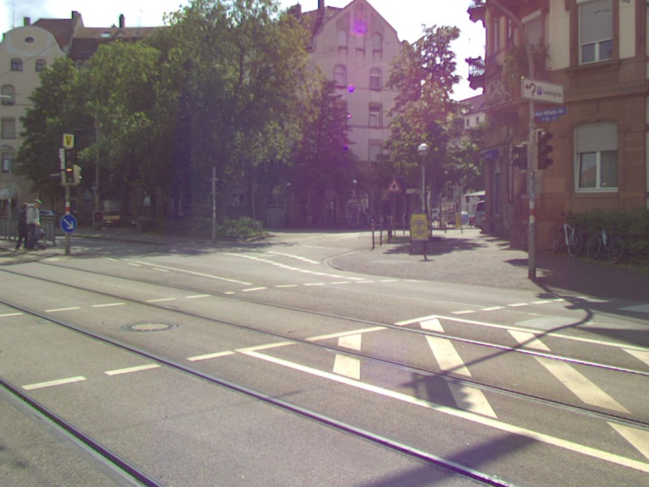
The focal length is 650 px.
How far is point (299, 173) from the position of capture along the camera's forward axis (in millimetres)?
50099

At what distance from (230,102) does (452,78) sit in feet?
36.7

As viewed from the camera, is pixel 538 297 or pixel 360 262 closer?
pixel 538 297

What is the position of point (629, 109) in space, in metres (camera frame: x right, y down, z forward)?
(8.64, -3.69, 18.09)

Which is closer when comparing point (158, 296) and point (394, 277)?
point (158, 296)

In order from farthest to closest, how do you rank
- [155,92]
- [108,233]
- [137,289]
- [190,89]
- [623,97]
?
[108,233] → [155,92] → [190,89] → [623,97] → [137,289]

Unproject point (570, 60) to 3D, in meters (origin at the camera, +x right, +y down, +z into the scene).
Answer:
(7.49, -5.41, 19.36)

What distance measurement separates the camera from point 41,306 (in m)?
9.91

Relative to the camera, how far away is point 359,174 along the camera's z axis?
5412 cm

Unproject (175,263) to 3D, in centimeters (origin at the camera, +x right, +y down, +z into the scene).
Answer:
(-395, 51, 1729)

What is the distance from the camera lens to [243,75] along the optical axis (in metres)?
33.2

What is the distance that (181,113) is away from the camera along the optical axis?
1154 inches

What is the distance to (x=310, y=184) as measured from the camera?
165 feet

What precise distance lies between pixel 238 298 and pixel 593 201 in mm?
12675

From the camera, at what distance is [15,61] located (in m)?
67.5

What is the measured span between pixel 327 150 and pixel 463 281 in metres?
36.9

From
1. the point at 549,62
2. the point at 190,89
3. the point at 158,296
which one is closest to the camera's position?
the point at 158,296

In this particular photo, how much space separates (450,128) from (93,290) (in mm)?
18187

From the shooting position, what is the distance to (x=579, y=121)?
19259mm

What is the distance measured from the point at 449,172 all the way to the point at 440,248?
488cm

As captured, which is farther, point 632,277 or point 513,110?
point 513,110

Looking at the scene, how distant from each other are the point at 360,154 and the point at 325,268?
4347 cm

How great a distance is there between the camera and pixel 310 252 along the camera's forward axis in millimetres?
22659
